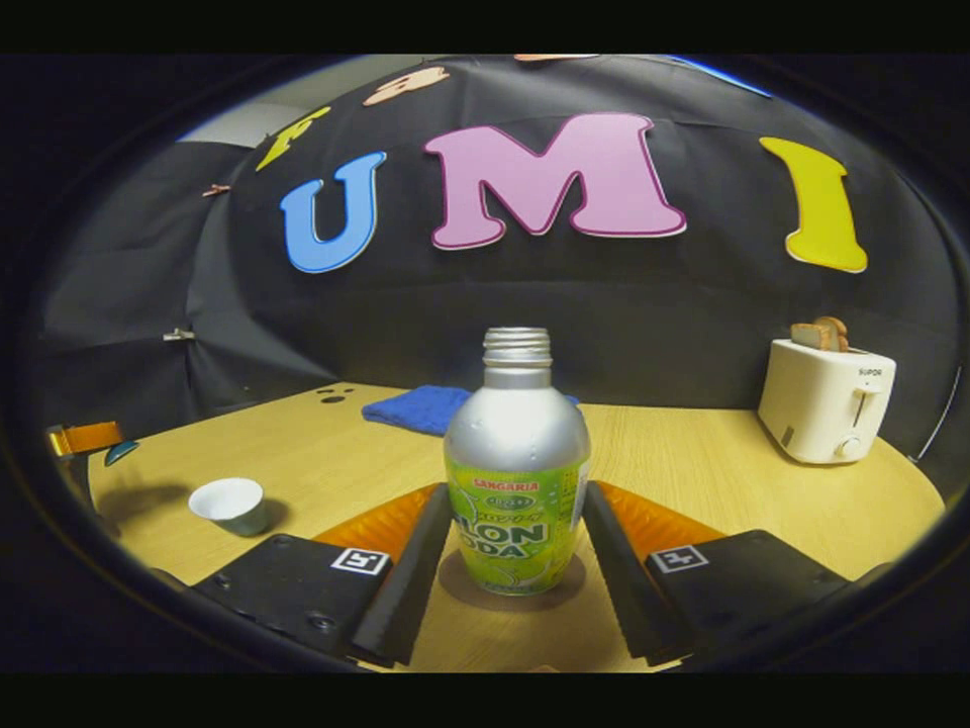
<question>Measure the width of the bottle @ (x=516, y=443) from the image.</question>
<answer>5.5 centimetres, roughly.</answer>
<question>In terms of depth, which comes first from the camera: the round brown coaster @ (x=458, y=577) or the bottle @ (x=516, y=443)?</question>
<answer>The bottle, it seems.</answer>
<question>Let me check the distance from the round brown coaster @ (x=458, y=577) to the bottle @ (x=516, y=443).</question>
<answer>Straight line: 11.3 centimetres.</answer>
